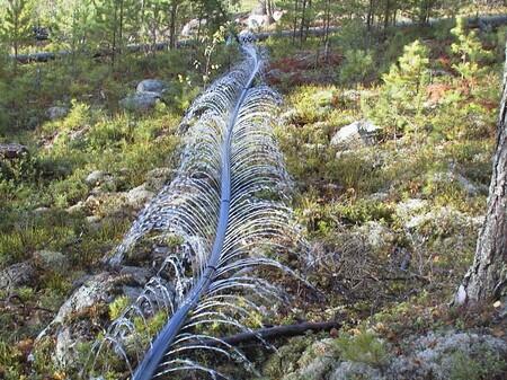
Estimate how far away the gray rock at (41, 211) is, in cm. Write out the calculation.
Edges: (33, 211), (49, 208)
Actual span ~ 27.0 cm
Apparent span = sqrt((49 - 33)**2 + (211 - 208)**2) = 16 px
Focal length ~ 570 px
Depth = focal length * actual span / apparent span = 570 * 27.0 / 16 = 961.9 cm
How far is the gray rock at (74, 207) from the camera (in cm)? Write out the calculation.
Edges: (67, 212), (85, 202)
Actual span ~ 31.9 cm
Apparent span = sqrt((85 - 67)**2 + (212 - 202)**2) = 21 px
Depth = focal length * actual span / apparent span = 570 * 31.9 / 21 = 865.9 cm
